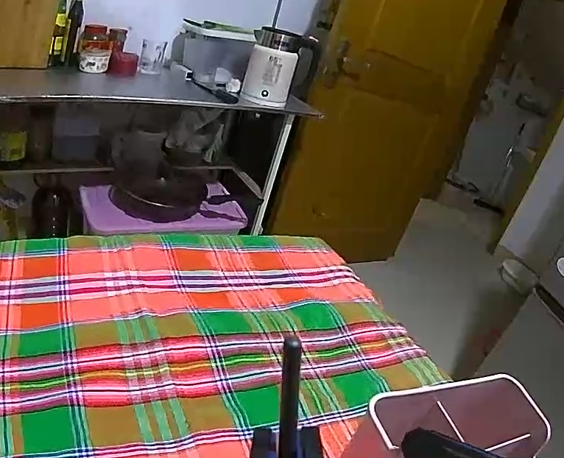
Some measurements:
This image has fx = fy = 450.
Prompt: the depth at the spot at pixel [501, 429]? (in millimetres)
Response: 299 millimetres or so.

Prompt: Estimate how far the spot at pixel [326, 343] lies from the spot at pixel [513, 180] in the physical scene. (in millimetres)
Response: I'd say 3792 millimetres.

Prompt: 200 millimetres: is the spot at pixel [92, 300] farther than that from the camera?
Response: yes

